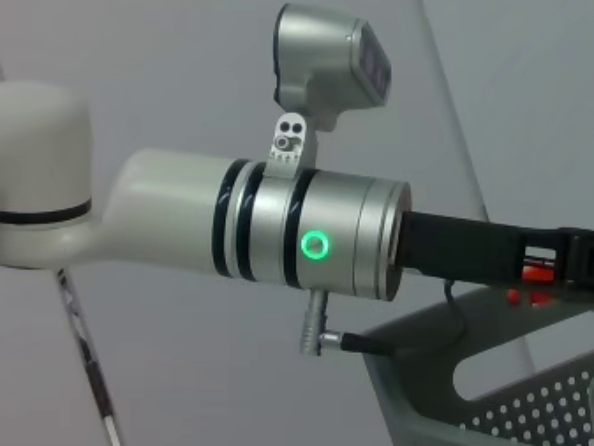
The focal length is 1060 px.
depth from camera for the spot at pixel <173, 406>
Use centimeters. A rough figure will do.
89 centimeters
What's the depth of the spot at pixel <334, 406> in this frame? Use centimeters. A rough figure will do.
92 centimeters
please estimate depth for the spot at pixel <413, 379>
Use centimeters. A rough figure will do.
64 centimeters
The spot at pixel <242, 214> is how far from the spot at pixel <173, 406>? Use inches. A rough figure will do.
16 inches
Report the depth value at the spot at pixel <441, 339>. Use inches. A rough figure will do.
26 inches
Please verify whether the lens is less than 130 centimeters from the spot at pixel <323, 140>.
yes
